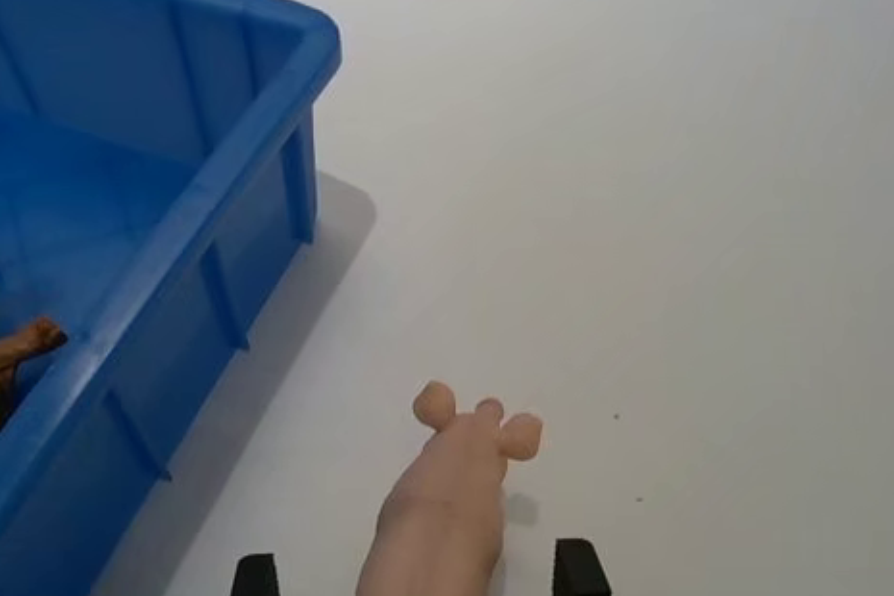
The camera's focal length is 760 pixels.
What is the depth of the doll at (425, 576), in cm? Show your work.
True size ≈ 2.6 cm
Opposite edges: (366, 559), (489, 594)
Size in pixels = sqrt((489 - 366)^2 + (594 - 559)^2) = 128 px
Distance = focal length * true size / size in pixels = 760 * 2.6 / 128 = 15.4 cm
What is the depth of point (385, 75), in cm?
31.1
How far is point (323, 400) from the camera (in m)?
0.233
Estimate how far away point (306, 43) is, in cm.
20.5
